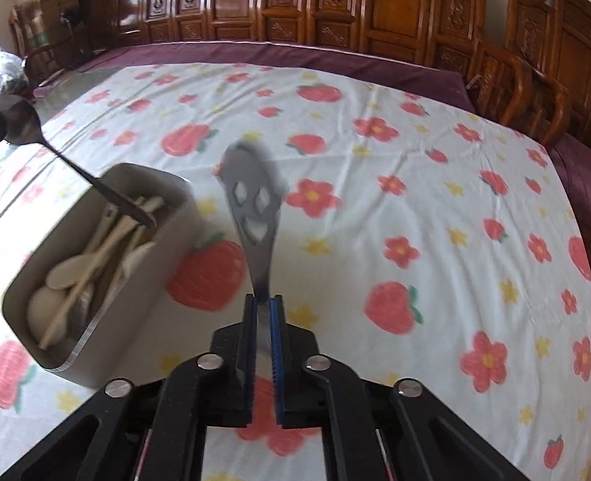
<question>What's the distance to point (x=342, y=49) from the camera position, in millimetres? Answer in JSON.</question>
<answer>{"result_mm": 992}</answer>
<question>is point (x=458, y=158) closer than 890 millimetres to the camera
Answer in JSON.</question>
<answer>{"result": true}</answer>
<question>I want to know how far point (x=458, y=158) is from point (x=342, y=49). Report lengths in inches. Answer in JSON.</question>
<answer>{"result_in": 35.0}</answer>
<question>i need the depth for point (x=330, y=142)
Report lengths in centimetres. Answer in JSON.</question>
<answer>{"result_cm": 37.9}</answer>
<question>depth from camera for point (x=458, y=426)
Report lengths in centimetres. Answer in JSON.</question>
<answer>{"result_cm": 5.4}</answer>
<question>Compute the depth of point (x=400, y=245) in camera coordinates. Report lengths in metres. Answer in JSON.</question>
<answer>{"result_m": 0.281}</answer>
